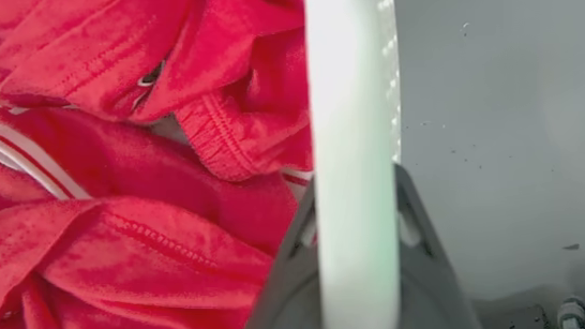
* **closest to lens, point 554,211 or point 224,115:** point 224,115
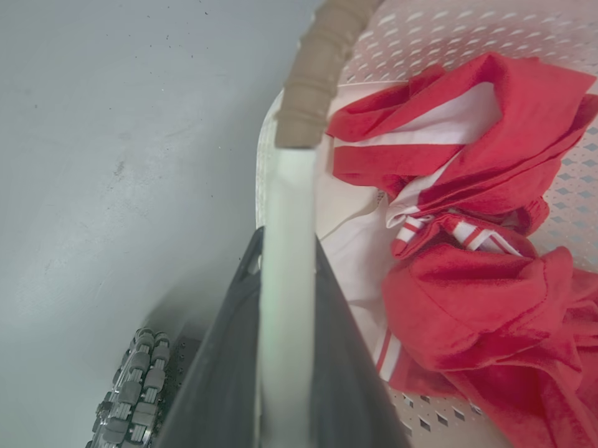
* **closest to lens, point 4,190 or point 80,431:** point 4,190
